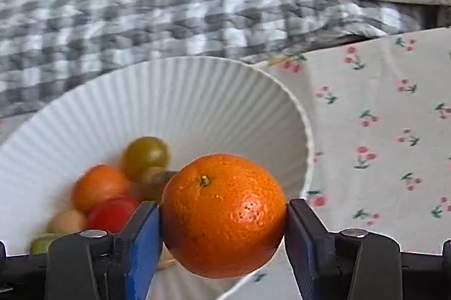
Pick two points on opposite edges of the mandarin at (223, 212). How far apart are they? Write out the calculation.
True size ≈ 3.3 cm
Edges: (223, 154), (223, 277)
Apparent size = 277 - 154 = 123 px
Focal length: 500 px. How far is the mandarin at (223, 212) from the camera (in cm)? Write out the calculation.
Depth = focal length × true size / apparent size = 500 × 3.3 / 123 = 13.4 cm
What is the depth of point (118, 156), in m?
0.330
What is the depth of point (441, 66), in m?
0.312
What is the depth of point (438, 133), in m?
0.282
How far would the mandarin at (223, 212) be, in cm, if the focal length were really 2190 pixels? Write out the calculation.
Depth = focal length × true size / apparent size = 2190 × 3.3 / 123 = 58.8 cm
